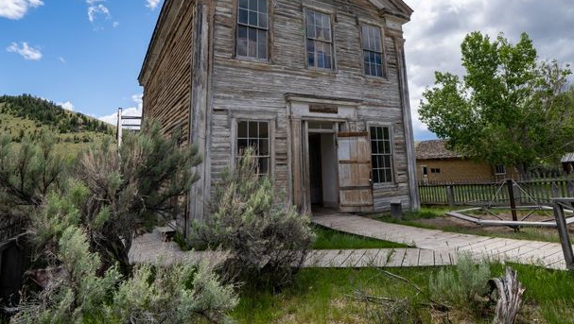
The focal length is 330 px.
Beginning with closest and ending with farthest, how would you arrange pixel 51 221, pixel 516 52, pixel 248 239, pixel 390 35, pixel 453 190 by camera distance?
pixel 51 221 → pixel 248 239 → pixel 390 35 → pixel 453 190 → pixel 516 52

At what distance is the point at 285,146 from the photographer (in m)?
8.94

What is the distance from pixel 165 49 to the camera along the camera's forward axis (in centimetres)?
1212

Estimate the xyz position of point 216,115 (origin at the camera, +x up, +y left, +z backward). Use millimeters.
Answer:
(1213, 1713, -8333)

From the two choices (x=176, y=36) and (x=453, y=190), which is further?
(x=453, y=190)

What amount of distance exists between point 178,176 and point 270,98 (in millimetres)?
4491

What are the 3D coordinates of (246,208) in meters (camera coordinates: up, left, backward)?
(-0.59, 0.50, -4.51)

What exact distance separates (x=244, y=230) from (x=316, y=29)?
756 cm

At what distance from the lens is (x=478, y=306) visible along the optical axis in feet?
10.8

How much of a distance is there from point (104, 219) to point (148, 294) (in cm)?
155

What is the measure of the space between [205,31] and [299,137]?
3653 millimetres

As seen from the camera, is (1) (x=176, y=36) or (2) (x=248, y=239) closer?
(2) (x=248, y=239)

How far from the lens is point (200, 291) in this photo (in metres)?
3.09

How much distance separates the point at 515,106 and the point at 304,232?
21937 millimetres

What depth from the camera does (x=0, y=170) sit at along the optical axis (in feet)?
13.4

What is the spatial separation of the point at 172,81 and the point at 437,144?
28230 millimetres

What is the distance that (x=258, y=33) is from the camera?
9055mm

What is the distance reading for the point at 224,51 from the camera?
8515mm

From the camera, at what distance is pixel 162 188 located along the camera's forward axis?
5133mm

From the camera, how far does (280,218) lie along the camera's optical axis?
4.63m

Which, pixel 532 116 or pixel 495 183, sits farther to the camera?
pixel 532 116

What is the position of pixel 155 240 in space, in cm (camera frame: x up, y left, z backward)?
(-191, 321, -874)

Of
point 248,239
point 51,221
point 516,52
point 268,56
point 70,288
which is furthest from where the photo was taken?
point 516,52
